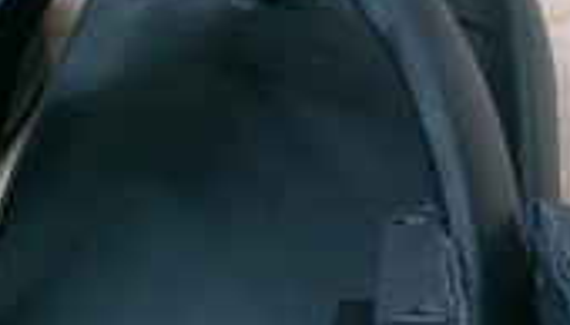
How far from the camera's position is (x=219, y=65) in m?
0.164

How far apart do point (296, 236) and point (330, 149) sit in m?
0.018

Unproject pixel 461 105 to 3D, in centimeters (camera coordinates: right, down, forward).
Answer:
(2.2, -0.7, 8.8)

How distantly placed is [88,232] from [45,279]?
0.011m

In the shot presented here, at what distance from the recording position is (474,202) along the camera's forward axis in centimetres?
8.3

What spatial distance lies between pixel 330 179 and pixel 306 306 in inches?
0.93

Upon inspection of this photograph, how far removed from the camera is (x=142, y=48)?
177 mm

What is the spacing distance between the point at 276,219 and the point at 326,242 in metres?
0.011

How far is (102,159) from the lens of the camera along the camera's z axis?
6.14 inches

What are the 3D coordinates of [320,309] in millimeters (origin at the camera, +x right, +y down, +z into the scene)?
(6, 23, 114)

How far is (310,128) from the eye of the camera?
0.138 m

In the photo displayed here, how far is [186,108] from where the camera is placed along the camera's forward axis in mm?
156

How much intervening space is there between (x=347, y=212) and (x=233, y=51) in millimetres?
59

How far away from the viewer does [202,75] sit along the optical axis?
0.535 ft

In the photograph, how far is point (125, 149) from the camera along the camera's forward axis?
0.508 ft

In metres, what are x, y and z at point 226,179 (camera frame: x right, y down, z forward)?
(-0.010, 0.003, 0.137)

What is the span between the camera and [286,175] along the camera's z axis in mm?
132
